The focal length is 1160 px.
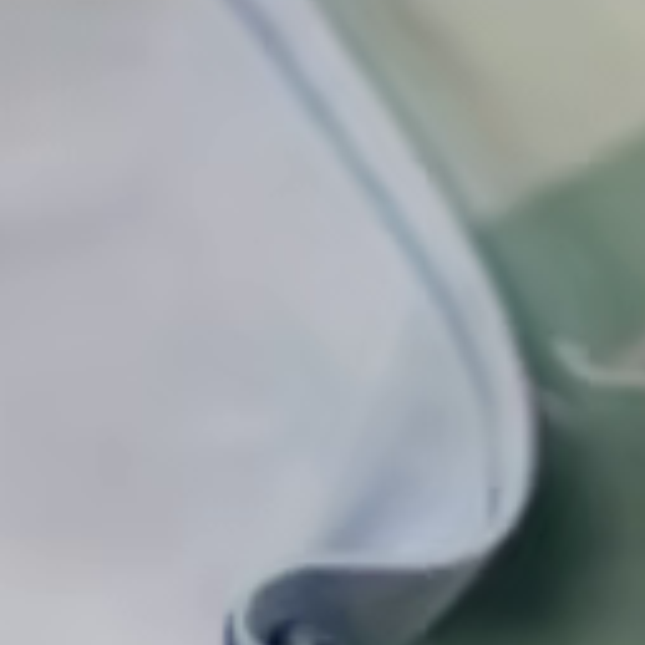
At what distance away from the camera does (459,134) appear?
147mm

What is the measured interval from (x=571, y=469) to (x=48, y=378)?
9.1cm

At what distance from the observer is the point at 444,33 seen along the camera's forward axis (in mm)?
144

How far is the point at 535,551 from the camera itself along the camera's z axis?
6.38 inches

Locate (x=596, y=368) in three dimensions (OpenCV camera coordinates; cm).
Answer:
(3.5, 0.6, 14.9)

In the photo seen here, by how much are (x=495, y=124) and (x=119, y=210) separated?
61 millimetres

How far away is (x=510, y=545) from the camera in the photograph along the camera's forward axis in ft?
0.538

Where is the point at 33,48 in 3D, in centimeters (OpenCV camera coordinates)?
(-4.2, -4.0, 17.5)

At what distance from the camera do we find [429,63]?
14.6 cm

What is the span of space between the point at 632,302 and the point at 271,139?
2.06 inches

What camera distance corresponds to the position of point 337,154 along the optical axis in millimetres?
157

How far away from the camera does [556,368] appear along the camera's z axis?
0.151 m

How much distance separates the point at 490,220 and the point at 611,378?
0.025 metres

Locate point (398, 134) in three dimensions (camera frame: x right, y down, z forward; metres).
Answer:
(0.009, -0.023, 0.151)

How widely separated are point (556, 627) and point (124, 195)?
3.53 inches

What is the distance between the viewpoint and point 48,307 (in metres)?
0.191

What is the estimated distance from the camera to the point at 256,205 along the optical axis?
6.53 inches
